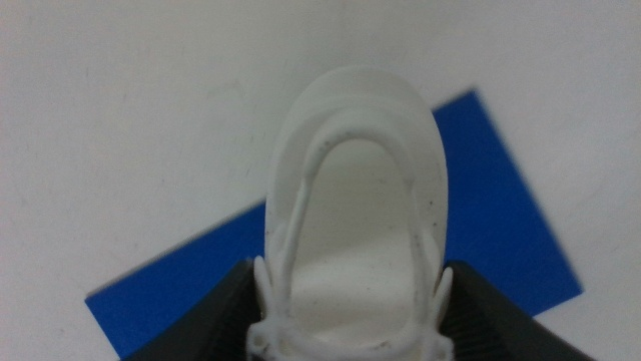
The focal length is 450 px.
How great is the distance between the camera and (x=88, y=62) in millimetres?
197

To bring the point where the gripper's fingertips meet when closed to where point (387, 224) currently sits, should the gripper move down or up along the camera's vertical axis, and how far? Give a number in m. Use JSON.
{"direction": "up", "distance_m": 0.022}

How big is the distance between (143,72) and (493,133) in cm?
15.0

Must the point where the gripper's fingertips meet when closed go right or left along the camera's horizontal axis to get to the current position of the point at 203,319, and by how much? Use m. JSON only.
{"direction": "left", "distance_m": 0.028}

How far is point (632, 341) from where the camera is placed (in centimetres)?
18.8

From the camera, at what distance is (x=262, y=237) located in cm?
19.6

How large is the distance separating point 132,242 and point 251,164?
6.4 cm

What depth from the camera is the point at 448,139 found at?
189 mm

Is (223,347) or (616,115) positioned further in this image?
(616,115)

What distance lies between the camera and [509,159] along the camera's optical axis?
0.615 ft

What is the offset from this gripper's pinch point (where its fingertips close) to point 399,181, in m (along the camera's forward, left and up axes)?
(0.000, -0.015, 0.033)

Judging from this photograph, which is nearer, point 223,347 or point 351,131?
point 223,347

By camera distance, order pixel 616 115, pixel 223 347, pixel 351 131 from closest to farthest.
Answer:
pixel 223 347 → pixel 351 131 → pixel 616 115

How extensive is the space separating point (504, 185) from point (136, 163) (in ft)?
0.514

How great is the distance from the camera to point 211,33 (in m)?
0.192

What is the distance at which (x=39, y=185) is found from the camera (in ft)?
0.663

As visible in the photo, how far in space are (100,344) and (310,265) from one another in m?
0.117

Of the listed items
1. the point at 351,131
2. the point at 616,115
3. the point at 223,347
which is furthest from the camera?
the point at 616,115

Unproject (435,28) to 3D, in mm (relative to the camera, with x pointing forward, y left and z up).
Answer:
(187, -50, 63)

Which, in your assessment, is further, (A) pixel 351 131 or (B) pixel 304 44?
(B) pixel 304 44

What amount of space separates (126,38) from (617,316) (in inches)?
9.33

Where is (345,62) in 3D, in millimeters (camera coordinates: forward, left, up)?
(190, -13, 50)

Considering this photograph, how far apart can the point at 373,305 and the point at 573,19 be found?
15.1 centimetres

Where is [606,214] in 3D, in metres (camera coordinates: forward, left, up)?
(0.186, -0.120, -0.013)

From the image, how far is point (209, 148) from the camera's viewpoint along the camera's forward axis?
0.195 metres

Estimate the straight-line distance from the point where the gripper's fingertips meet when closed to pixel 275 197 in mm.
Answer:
35

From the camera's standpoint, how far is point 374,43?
0.619ft
